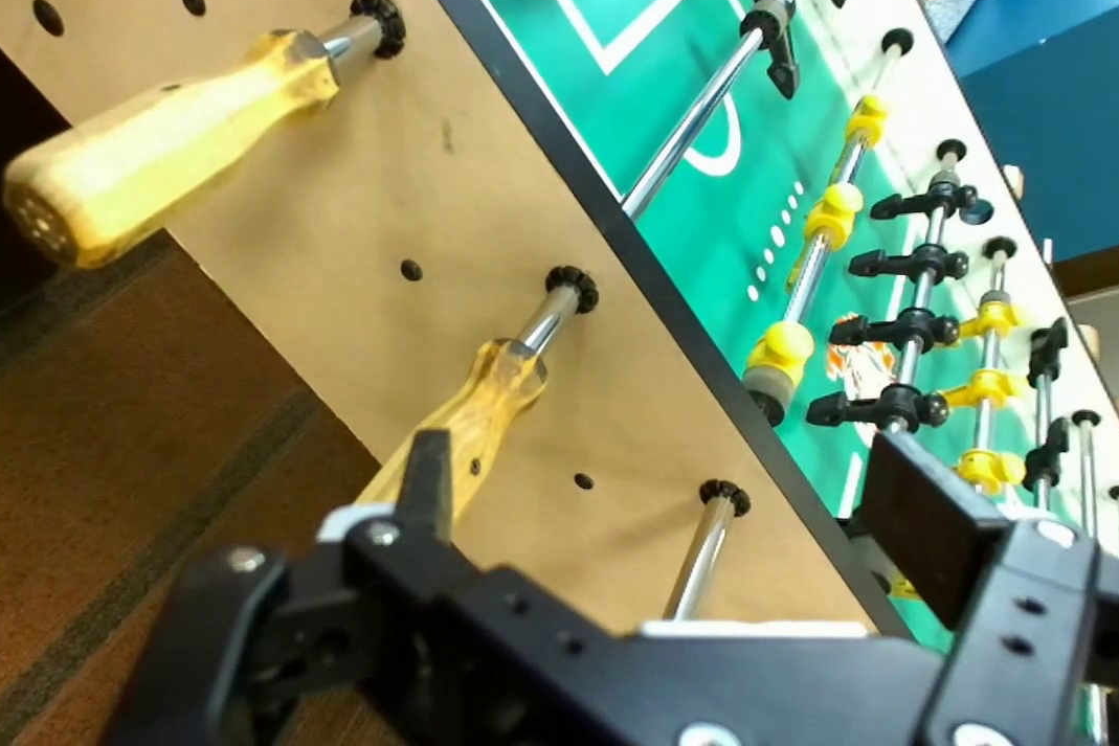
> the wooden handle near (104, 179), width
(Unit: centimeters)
I'd put it at 3.3 centimeters.
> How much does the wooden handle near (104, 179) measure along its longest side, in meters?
My estimate is 0.124 meters.
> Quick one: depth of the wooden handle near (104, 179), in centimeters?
It's 22.1 centimeters away.
